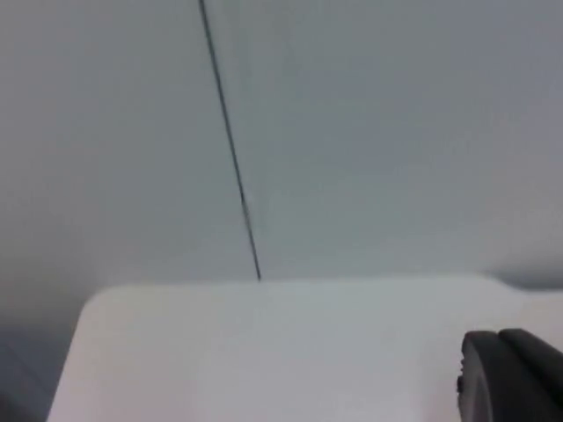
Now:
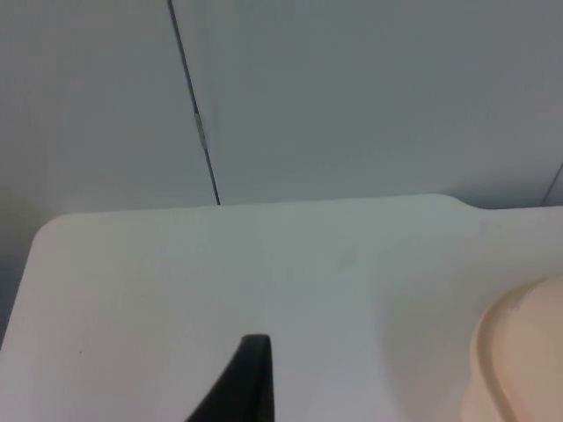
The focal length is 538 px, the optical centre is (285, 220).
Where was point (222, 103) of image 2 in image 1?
[267, 189]
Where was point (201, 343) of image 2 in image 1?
out of view
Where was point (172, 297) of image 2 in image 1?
[214, 376]
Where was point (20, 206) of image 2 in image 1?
[70, 280]
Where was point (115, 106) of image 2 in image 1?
[167, 192]
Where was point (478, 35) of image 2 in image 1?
[520, 130]
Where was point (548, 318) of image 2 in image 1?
out of view
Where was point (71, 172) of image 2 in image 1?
[121, 250]
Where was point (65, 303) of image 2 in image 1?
[110, 380]
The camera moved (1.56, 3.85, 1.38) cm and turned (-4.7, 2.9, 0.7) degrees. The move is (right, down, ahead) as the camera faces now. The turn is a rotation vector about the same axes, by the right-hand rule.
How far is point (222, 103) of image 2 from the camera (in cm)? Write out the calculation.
Match in image 1: (267, 189)
Lens distortion: small
Corrected for the turn = (267, 189) rotated by (4.7, -2.9, -0.7) degrees = (239, 145)
Disparity in y = 145 − 103 = 42 px
Pixels from centre = 145 − 220 = -75 px
Depth = (focal length × move down − pixels from centre × move ahead) ÷ disparity = (538 × 3.85 − (-75) × 1.38) ÷ 42 = (2071.3 − (-103.5)) ÷ 42 = 2174.8 ÷ 42 = 51.8 cm
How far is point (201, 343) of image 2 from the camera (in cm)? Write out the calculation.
Match in image 1: out of view, so can't triangulate
Depth ≈ 54.0 cm
